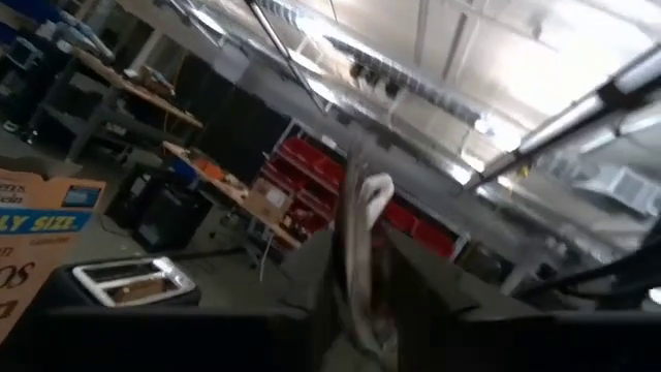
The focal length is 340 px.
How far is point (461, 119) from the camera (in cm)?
382.2
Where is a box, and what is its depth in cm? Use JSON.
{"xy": [266, 202], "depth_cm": 296.6}
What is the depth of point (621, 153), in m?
3.176
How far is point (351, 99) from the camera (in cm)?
487.5
